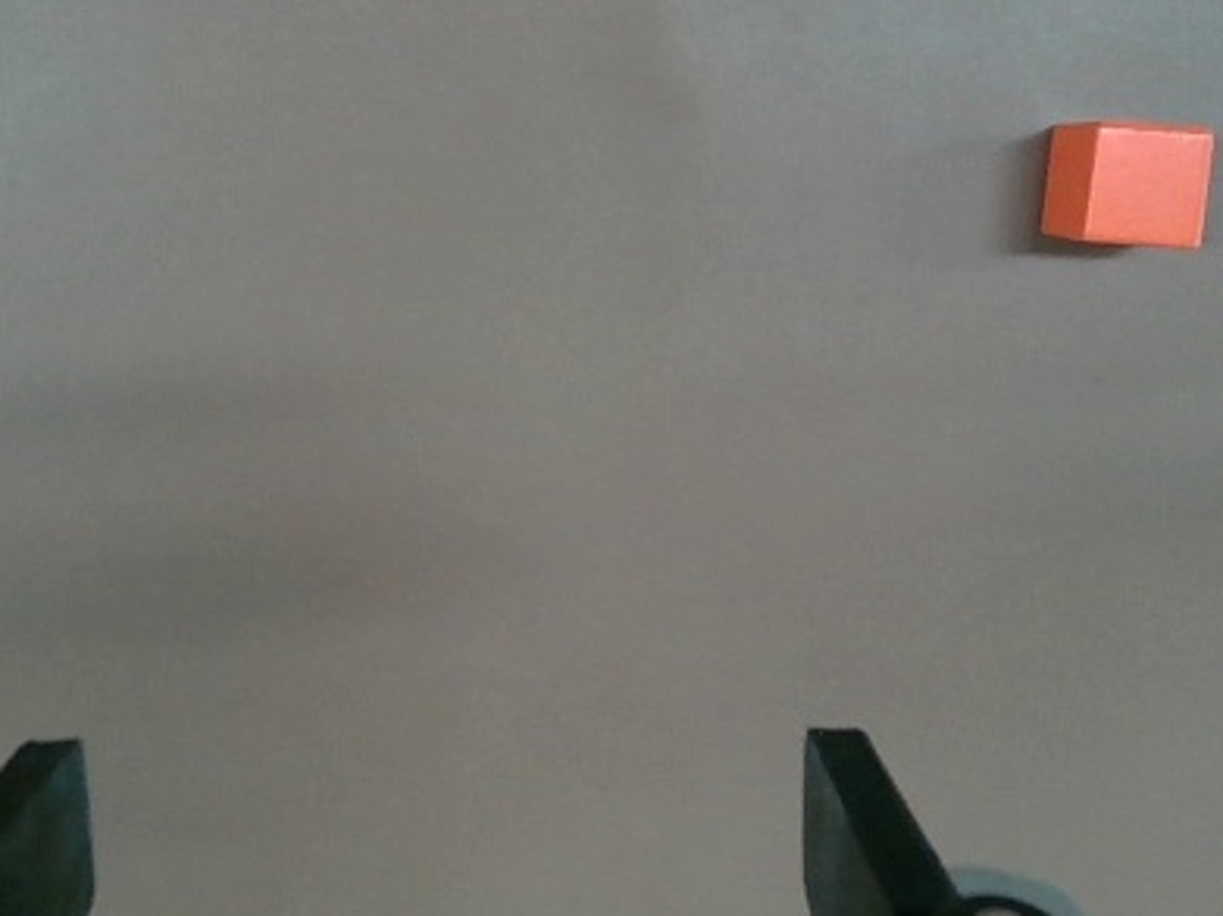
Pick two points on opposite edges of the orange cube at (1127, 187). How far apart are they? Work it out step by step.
Physical size ≈ 4.8 cm
Edge pixels: (1124, 241), (1131, 123)
Size in pixels = √((1131 − 1124)² + (241 − 123)²) = 118 px
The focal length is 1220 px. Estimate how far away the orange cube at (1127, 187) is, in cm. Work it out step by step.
Distance from the camera = focal length × physical size / size in pixels = 1220 × 4.8 / 118 = 49.6 cm
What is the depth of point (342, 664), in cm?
57.5
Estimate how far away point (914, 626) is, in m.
0.564
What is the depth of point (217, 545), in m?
0.569
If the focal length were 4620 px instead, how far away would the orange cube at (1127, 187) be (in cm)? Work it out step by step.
Distance from the camera = focal length × physical size / size in pixels = 4620 × 4.8 / 118 = 187.9 cm
